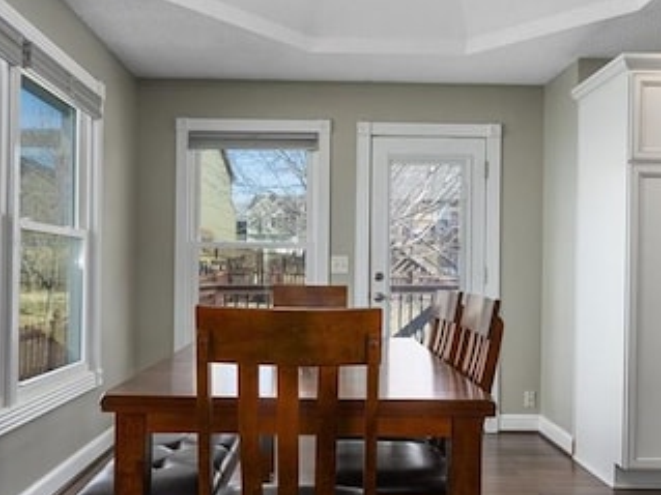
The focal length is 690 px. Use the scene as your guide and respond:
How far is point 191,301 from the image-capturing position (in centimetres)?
458

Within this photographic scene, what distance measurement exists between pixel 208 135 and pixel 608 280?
2624 mm

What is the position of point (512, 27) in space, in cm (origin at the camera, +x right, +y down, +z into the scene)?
(98, -117, 374)

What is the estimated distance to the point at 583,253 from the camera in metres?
3.92

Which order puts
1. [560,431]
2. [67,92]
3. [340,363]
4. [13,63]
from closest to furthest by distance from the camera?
1. [340,363]
2. [13,63]
3. [67,92]
4. [560,431]

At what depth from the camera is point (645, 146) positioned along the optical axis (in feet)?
11.1

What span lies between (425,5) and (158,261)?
2.31m

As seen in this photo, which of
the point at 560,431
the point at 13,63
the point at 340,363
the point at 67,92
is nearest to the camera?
the point at 340,363

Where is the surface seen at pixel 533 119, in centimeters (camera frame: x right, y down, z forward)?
(135, -85, 461)

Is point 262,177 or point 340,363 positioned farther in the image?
point 262,177

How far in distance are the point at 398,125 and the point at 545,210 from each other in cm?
112

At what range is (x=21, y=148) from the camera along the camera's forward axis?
2.99 meters

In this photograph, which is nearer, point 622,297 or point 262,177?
point 622,297

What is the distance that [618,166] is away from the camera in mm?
3483

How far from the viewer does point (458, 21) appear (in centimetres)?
388

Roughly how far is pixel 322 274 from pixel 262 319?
313 cm

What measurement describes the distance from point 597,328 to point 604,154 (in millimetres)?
924

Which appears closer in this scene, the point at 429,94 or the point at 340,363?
the point at 340,363

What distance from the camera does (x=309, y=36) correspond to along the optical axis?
3.92 metres

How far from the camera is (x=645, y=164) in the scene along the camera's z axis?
133 inches

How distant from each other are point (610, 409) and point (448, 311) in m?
1.32

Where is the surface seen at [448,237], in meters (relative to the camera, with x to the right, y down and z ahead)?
(0.79, -0.07, 4.64)

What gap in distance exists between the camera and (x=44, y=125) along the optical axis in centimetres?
328
